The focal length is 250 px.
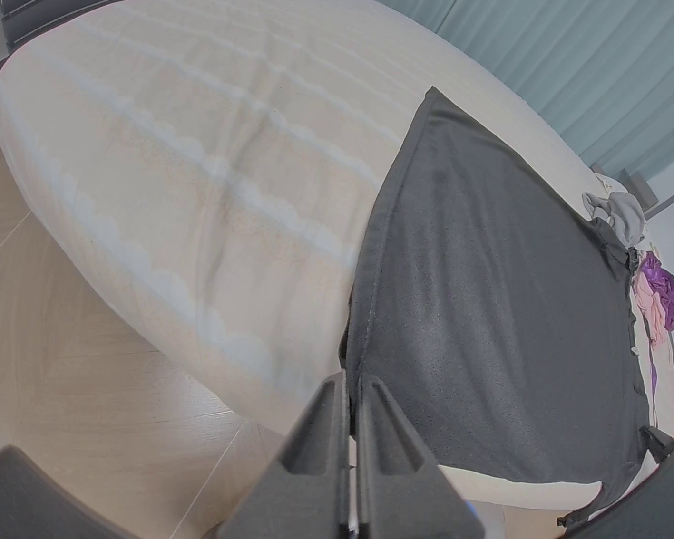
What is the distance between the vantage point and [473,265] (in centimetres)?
18.1

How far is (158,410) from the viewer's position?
15.50 inches

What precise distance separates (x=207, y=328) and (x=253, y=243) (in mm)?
52

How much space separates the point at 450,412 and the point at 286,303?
11.7 cm

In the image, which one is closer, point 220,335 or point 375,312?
point 220,335

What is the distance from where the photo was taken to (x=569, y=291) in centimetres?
22.6

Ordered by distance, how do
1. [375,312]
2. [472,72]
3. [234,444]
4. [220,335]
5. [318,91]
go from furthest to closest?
1. [472,72]
2. [234,444]
3. [318,91]
4. [375,312]
5. [220,335]

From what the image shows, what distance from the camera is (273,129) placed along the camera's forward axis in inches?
6.89

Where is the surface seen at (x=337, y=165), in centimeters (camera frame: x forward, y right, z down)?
(18.1, -0.1, -8.0)

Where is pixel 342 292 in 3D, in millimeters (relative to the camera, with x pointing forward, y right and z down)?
(141, 3, 13)

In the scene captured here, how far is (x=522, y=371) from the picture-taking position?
16.0cm

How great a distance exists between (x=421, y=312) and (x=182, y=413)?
0.52m

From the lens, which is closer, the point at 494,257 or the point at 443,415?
the point at 443,415

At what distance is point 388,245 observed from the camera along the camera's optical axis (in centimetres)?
16.1

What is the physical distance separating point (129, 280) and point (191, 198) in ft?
0.20

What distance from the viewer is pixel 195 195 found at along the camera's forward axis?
13.4 cm

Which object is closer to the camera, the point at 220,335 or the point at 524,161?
the point at 220,335

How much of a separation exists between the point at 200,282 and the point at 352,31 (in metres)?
0.54

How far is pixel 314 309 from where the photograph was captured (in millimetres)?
133

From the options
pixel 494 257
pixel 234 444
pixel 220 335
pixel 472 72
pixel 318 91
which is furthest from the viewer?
pixel 472 72

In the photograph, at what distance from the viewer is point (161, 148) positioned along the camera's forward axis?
0.450 ft

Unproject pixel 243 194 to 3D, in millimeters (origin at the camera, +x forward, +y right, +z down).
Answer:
(145, -58, -46)

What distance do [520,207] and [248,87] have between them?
0.33 meters
